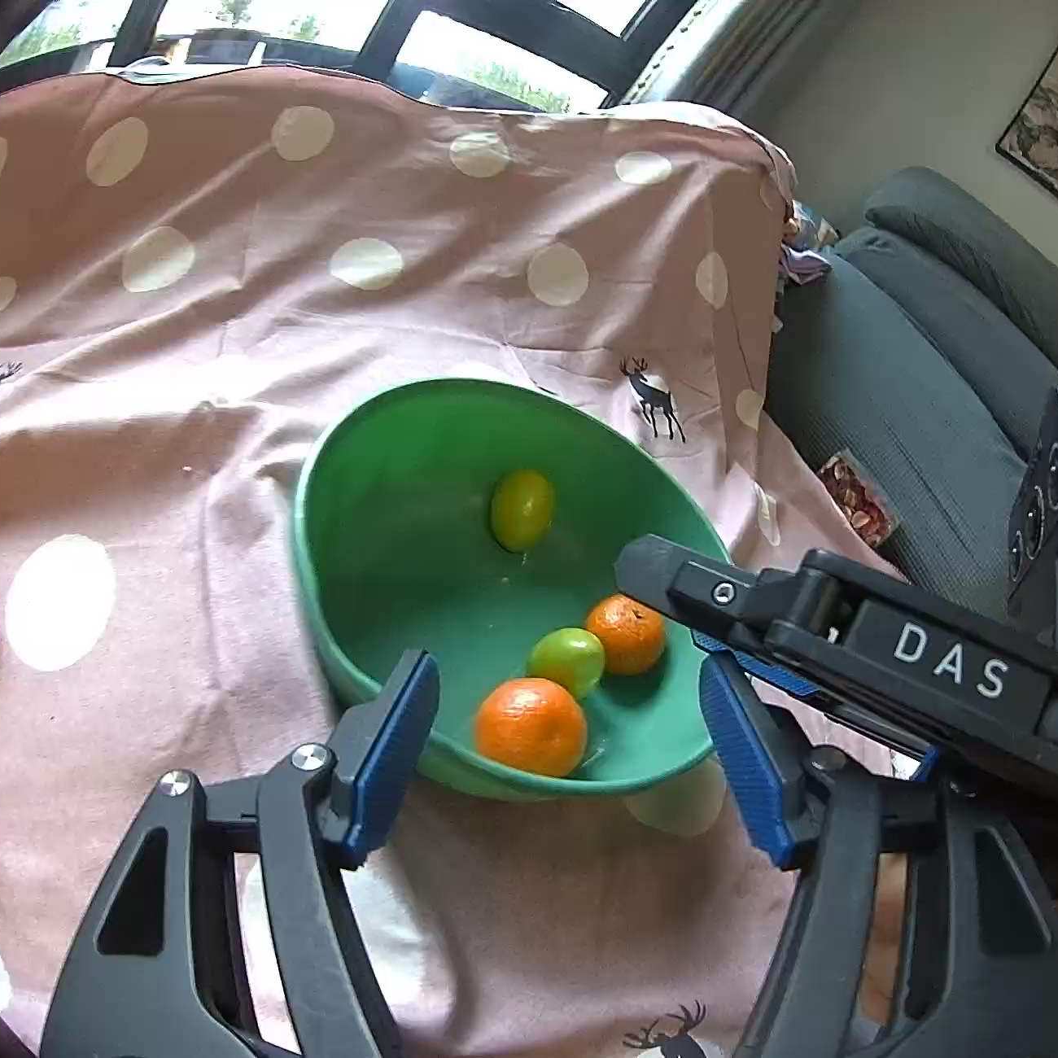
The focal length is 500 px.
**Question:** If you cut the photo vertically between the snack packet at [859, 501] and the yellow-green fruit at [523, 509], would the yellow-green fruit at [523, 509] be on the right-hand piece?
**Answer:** No.

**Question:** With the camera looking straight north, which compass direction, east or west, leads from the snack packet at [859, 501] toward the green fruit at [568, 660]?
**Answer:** West.

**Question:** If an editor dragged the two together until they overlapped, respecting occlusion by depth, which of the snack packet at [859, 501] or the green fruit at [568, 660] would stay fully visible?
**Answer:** The green fruit.

